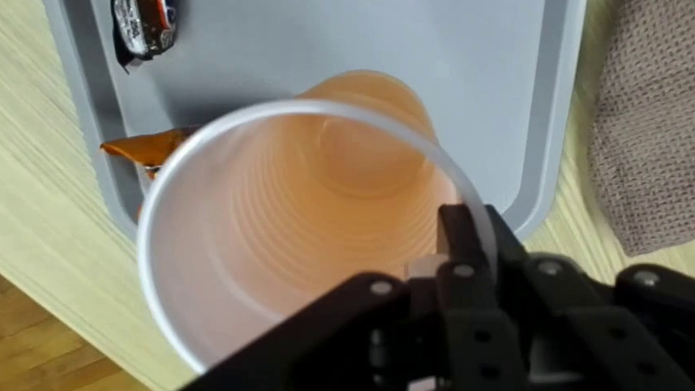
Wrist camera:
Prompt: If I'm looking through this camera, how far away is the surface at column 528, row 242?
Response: 43.9 centimeters

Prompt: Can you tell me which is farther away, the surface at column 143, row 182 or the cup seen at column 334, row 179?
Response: The surface at column 143, row 182

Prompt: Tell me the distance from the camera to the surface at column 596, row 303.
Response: 11.2 centimeters

